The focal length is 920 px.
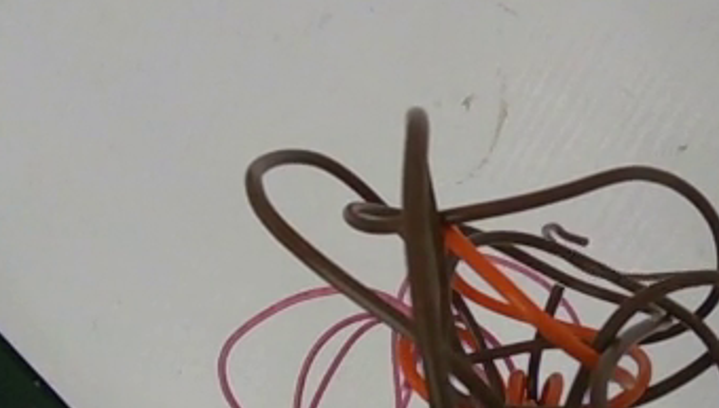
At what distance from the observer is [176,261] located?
0.44m

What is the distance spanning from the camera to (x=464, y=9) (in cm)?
35.5

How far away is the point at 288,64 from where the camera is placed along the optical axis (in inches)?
15.89

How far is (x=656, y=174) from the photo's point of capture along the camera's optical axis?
30.3 centimetres

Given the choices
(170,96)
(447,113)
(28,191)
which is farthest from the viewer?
(28,191)

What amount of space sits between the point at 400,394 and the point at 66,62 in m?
0.25

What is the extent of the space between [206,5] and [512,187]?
0.17 metres

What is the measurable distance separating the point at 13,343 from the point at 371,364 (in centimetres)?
22.4

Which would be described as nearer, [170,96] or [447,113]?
[447,113]

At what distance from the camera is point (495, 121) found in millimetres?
342

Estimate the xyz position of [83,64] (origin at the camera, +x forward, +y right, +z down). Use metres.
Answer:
(0.480, -0.127, -0.064)

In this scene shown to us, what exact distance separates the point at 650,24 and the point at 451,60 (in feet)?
0.26

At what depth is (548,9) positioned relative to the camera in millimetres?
333

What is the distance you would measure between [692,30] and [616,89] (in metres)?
0.03

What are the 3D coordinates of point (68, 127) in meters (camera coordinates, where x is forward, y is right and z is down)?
(0.485, -0.137, -0.034)

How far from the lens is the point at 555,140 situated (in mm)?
327

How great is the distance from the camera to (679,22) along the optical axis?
11.93 inches

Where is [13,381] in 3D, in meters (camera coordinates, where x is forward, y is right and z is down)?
(0.501, -0.174, 0.093)

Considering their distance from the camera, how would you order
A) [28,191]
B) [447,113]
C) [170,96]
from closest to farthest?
[447,113], [170,96], [28,191]

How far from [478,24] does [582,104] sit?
0.05m

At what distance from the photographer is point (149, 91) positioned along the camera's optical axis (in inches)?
17.83

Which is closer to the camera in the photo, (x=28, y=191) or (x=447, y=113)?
(x=447, y=113)
